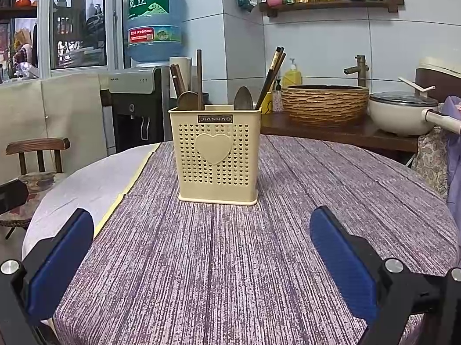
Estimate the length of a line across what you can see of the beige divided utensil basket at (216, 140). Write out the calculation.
True span ~ 13.1 cm
Opposite edges: (174, 152), (257, 155)
Span in pixels = sqrt((257 - 174)**2 + (155 - 152)**2) = 83 px
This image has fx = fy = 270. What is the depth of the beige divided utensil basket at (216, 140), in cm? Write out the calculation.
Distance = focal length * true span / span in pixels = 270 * 13.1 / 83 = 42.6 cm
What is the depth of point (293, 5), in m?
1.193
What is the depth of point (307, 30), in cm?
126.0
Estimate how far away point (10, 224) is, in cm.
57.8
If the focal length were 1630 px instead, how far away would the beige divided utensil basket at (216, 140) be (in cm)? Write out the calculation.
Distance = focal length * true span / span in pixels = 1630 * 13.1 / 83 = 257.3 cm
